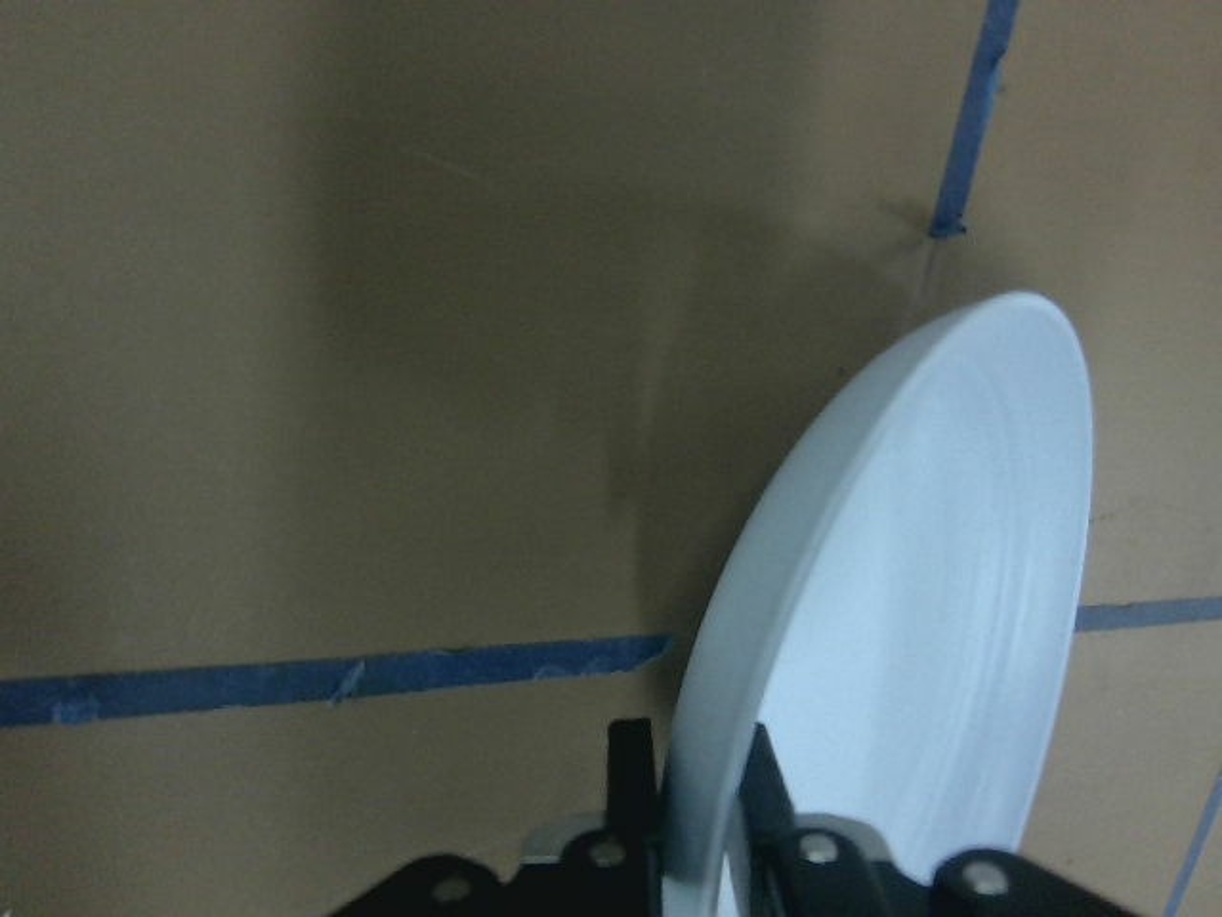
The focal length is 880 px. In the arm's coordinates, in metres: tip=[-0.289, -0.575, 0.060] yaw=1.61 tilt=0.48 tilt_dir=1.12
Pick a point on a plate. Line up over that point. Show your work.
Plate: pixel (888, 619)
Where the gripper would land: (559, 625)
Offset right in the picture ≈ 0.094 m
Offset up in the picture ≈ -0.016 m
Picture right, in the arm's axes = (cos(yaw), sin(yaw)) = (cos(1.61), sin(1.61)) = (-0.039, 0.999)
Picture up, in the arm's axes = (-sin(yaw), cos(yaw)) = (-0.999, -0.039)
Move = offset right × picture right + offset up × picture up = 0.094 × (-0.039, 0.999) + (-0.016) × (-0.999, -0.039) = (0.012, 0.095) m
Goal = tip + move = (-0.289, -0.575) + (0.012, 0.095) = (-0.277, -0.480) m
Length of the move = √(0.012² + 0.095²) = 0.096 m
Lined up already (within 0.02 m)? 0.096 ≥ 0.02, so no
